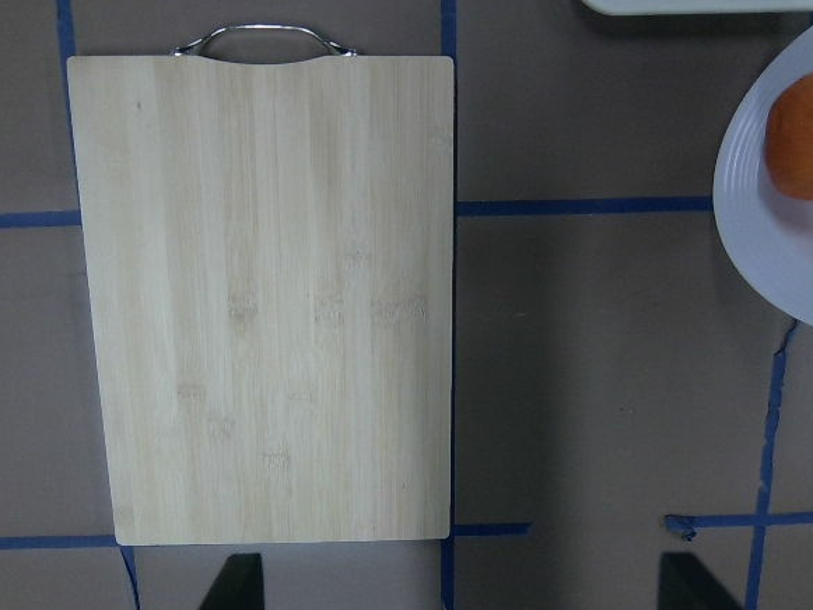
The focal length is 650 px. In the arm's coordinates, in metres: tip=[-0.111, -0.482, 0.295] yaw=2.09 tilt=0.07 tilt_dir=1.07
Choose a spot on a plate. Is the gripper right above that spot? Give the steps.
Plate: pixel (785, 244)
Spot straight below the gripper: (410, 348)
Gap right in the picture ≈ 0.258 m
Gap up in the picture ≈ 0.066 m
Picture right, in the arm's axes = (cos(yaw), sin(yaw)) = (cos(2.09), sin(2.09)) = (-0.496, 0.868)
Picture up, in the arm's axes = (-sin(yaw), cos(yaw)) = (-0.868, -0.496)
Move = gap right × picture right + gap up × picture up = 0.258 × (-0.496, 0.868) + 0.066 × (-0.868, -0.496) = (-0.185, 0.191) m
Target = tip + move = (-0.111, -0.482) + (-0.185, 0.191) = (-0.296, -0.291) m
Distance to move = √((-0.185)² + 0.191²) = 0.266 m
Lined up (within 0.02 m)? 0.266 ≥ 0.02, so no
